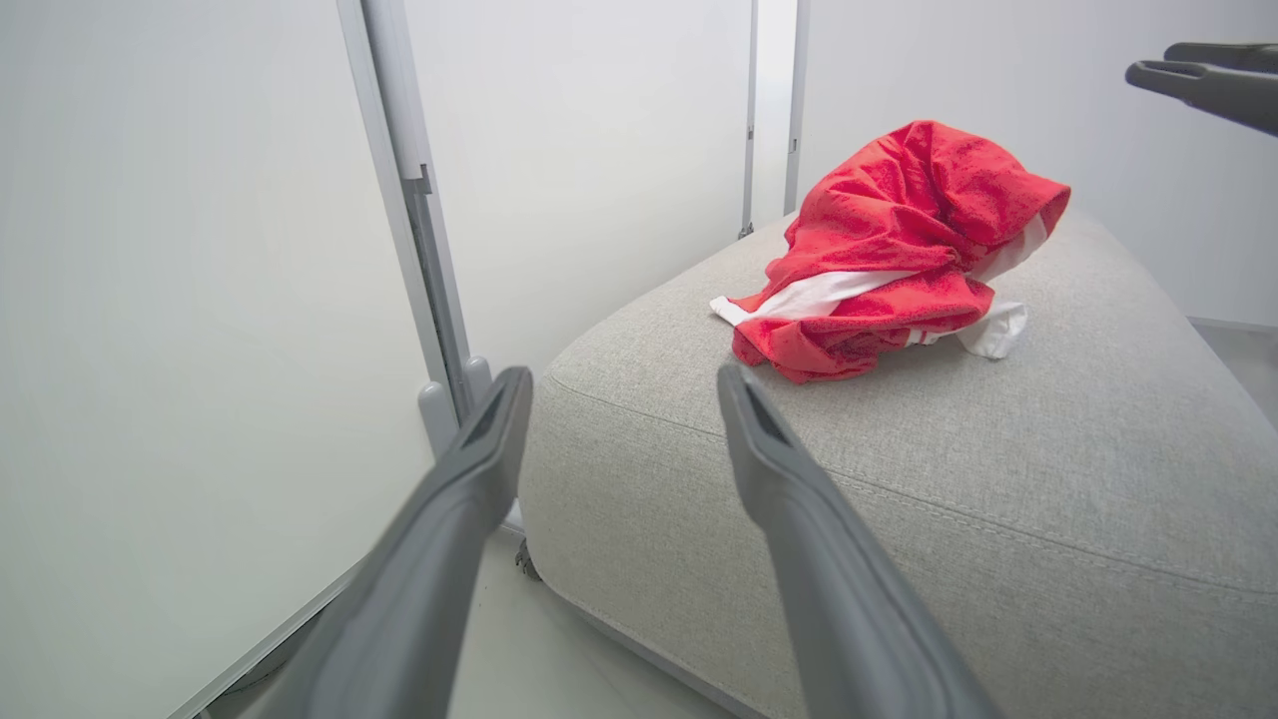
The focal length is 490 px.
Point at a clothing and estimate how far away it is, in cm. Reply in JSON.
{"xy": [890, 249], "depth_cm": 30.9}
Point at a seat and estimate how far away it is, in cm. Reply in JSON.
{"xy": [1047, 480], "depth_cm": 25.6}
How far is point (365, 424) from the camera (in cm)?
55.2
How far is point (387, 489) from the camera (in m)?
0.592
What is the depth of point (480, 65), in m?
0.606
